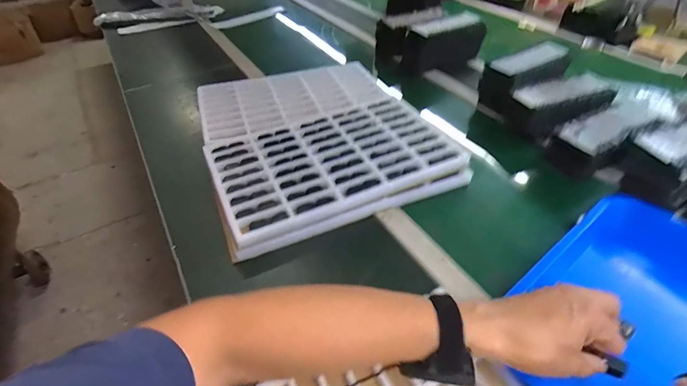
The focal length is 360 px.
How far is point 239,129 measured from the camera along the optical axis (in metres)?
0.727

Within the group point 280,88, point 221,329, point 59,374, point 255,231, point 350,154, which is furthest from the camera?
point 280,88

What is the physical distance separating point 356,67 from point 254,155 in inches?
18.08

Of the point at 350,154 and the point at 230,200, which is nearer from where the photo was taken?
the point at 230,200

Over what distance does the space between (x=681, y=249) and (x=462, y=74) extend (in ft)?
2.209

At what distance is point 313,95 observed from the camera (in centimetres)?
84.0

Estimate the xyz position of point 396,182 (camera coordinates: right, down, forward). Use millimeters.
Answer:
(88, -18, 598)

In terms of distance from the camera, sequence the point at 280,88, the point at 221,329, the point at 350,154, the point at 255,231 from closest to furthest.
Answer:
the point at 221,329 < the point at 255,231 < the point at 350,154 < the point at 280,88

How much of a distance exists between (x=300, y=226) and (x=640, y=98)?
2.767 ft

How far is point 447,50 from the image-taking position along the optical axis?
982mm

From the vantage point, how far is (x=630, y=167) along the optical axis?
0.573 meters

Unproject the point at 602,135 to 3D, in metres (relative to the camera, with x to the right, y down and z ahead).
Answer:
(0.446, -0.099, 0.622)

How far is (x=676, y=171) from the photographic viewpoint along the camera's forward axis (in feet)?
1.682

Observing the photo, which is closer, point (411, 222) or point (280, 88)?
point (411, 222)

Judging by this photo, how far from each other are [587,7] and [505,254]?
3.065 ft

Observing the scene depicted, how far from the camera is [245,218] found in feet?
1.760

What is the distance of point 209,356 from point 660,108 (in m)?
1.014

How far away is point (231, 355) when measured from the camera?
279mm

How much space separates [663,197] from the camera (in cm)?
55.3

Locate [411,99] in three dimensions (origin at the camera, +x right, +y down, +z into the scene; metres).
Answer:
(0.200, -0.275, 1.066)

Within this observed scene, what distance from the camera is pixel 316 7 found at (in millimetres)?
2293

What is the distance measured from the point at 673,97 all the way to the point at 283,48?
1245 mm

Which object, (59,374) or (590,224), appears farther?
(590,224)
